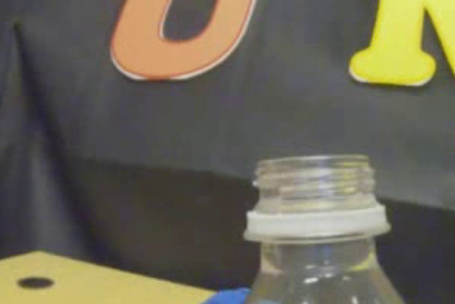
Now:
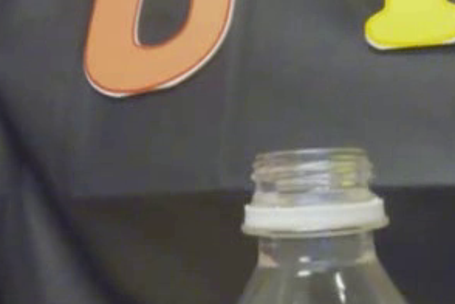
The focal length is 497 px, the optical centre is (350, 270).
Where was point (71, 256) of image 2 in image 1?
[65, 206]
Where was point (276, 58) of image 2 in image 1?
[275, 73]
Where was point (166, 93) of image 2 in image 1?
[178, 84]
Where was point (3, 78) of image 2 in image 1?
[34, 40]
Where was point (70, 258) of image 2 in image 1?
[63, 207]
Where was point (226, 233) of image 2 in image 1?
[205, 210]
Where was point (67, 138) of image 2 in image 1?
[83, 107]
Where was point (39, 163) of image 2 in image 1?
[53, 124]
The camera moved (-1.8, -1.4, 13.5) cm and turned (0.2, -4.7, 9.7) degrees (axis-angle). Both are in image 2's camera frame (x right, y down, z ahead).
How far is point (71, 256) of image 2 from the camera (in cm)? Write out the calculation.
Match in image 1: (65, 206)
Lens distortion: too large to triangulate
Estimated depth: about 76.4 cm
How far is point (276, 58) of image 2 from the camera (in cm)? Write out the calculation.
Match in image 1: (275, 73)
Lens distortion: too large to triangulate
Estimated depth: about 55.9 cm
